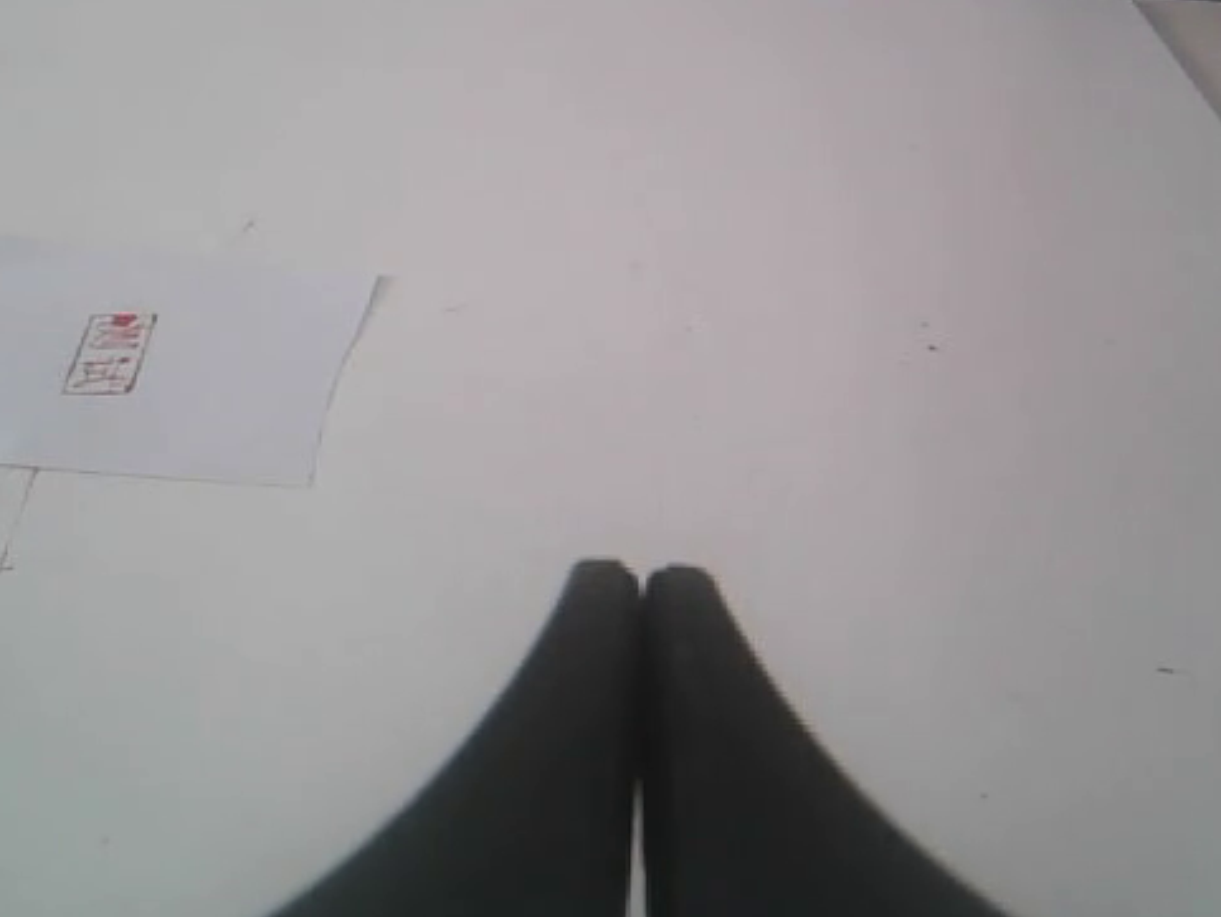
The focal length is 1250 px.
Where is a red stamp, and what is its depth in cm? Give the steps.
Pixel: (107, 360)
Endpoints: (78, 344), (142, 363)
Span in pixels = sqrt((142 - 78)**2 + (363 - 344)**2) = 67 px
Actual span ~ 2.1 cm
Distance = focal length * actual span / span in pixels = 1250 * 2.1 / 67 = 39.2 cm
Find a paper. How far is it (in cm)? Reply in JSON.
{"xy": [46, 358], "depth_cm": 37.5}
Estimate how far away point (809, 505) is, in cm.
34.8
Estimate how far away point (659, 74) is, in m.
0.546
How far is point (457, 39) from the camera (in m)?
0.559
